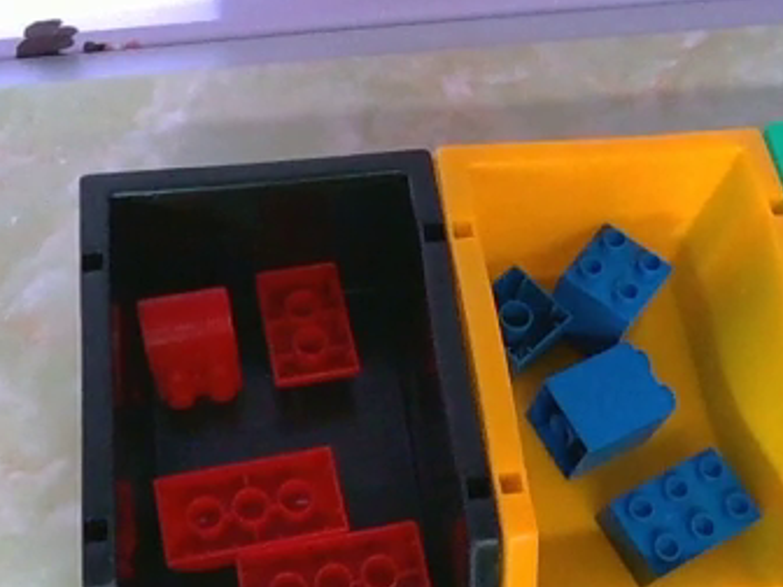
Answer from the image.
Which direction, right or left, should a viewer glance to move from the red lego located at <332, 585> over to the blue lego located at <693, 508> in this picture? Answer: right
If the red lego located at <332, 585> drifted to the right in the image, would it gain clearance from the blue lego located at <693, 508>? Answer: no
